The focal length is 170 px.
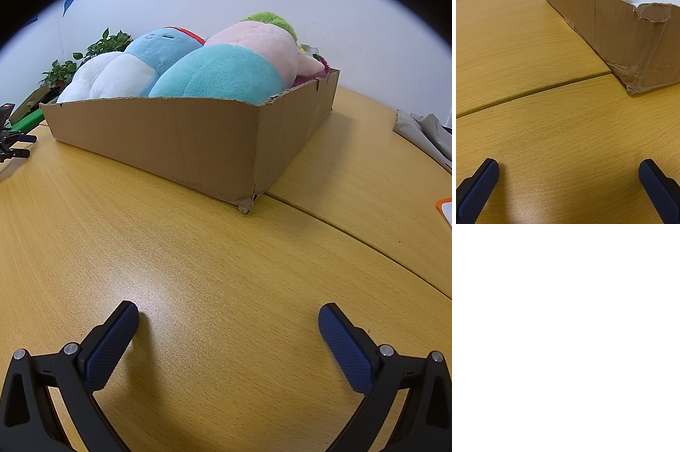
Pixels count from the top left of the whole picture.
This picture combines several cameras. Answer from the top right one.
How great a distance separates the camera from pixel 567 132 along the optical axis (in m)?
0.142

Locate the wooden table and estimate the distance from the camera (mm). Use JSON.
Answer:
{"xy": [517, 54], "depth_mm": 204}

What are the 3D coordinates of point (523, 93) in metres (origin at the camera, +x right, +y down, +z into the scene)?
(-0.044, -0.018, 0.164)

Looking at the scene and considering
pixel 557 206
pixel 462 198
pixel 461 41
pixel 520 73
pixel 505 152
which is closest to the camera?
pixel 462 198

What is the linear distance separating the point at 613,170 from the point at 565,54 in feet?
0.480

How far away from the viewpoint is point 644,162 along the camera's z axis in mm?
103

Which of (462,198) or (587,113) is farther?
(587,113)

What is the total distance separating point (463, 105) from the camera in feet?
0.524

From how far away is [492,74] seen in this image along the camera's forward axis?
0.185 m

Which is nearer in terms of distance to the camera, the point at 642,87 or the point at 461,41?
the point at 642,87

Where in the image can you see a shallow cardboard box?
(667, 51)

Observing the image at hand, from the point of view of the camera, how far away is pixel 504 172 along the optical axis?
11.9cm

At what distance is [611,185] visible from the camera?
0.367ft

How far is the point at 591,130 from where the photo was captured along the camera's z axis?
0.465 feet

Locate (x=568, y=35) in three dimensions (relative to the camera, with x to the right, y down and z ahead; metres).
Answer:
(0.001, -0.112, 0.230)

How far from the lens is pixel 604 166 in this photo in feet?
0.397

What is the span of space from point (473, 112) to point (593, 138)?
12.0 centimetres

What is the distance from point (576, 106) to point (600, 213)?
0.096 meters

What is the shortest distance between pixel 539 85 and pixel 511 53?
0.079 m
